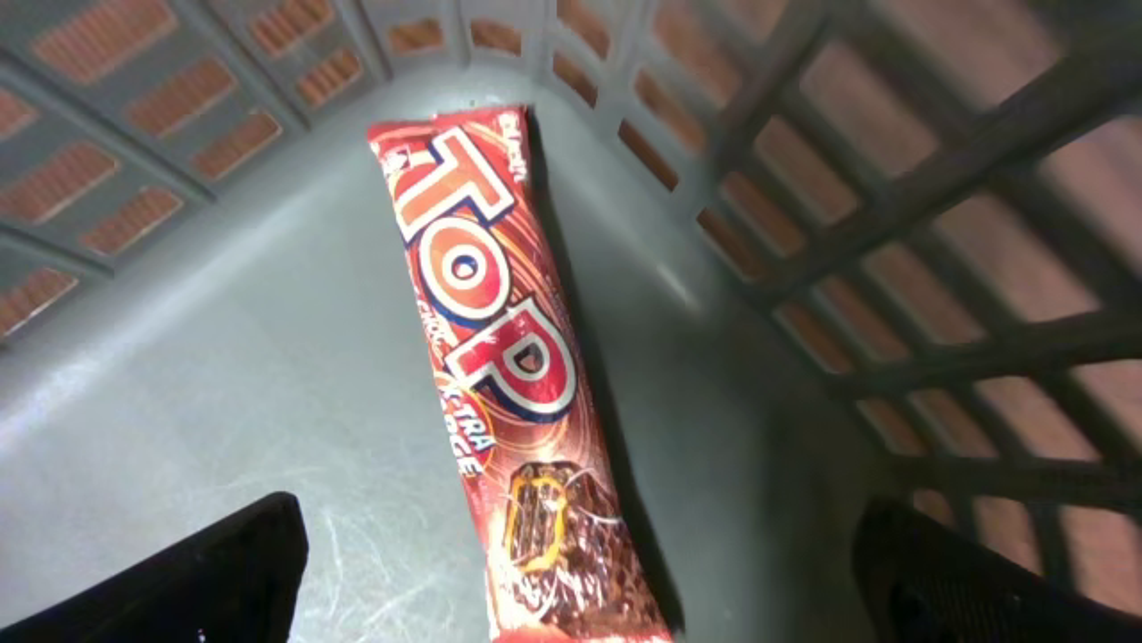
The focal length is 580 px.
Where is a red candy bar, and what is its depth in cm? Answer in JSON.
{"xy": [568, 592], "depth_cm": 16.1}
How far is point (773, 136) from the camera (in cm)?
13.2
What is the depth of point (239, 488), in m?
0.178
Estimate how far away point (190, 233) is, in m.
0.178
